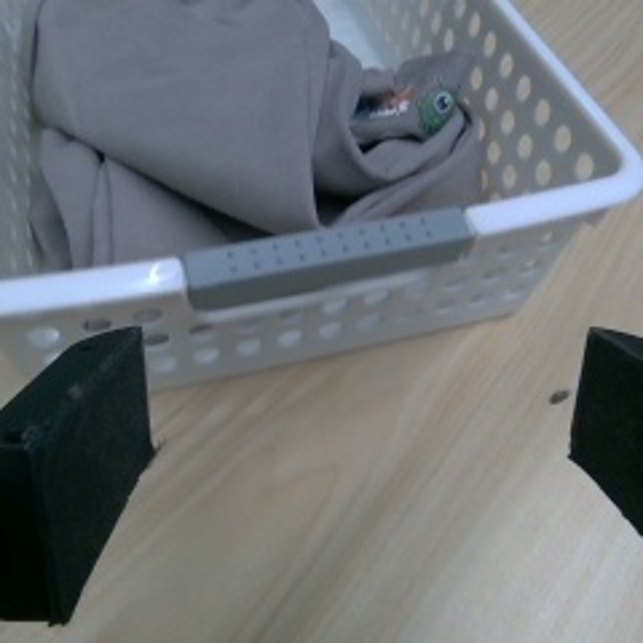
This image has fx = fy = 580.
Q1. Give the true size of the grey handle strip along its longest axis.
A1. Looks like 78 mm.

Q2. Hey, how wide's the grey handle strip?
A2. About 15 mm across.

